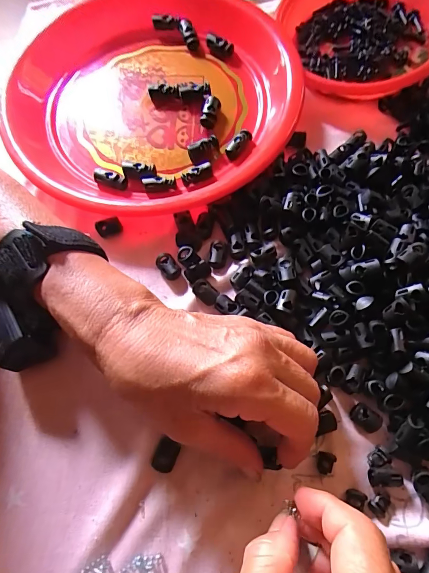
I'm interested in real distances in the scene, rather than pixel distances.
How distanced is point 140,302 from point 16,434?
137 millimetres

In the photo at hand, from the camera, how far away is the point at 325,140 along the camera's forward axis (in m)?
0.34

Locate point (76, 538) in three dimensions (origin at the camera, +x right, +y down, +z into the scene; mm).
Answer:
(-88, 163, 210)

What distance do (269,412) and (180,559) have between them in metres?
0.12

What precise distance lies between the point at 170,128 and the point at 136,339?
23.2cm

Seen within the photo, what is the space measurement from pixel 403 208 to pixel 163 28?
0.30 meters

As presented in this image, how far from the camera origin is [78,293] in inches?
8.06

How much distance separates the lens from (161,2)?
15.45 inches

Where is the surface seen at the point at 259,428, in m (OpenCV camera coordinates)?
(0.031, 0.100, 0.229)

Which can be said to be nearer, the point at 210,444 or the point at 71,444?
the point at 210,444

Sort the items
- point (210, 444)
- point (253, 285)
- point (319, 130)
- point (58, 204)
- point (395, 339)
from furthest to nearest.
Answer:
point (319, 130)
point (58, 204)
point (253, 285)
point (395, 339)
point (210, 444)

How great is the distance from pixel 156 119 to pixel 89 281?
0.680 ft

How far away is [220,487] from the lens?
21.6 cm

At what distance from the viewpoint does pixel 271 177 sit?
0.30 meters

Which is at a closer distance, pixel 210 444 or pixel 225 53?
pixel 210 444

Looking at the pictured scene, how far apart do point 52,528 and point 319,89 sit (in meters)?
0.40

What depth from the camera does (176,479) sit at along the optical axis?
221 mm

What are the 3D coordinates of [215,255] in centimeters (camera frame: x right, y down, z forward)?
(0.2, -2.1, 28.4)

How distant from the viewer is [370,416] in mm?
216

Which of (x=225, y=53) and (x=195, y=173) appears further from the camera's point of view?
(x=225, y=53)

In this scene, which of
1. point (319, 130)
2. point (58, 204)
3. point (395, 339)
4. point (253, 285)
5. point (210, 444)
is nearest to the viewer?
point (210, 444)

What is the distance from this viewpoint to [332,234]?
0.28 m

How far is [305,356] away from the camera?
210 mm
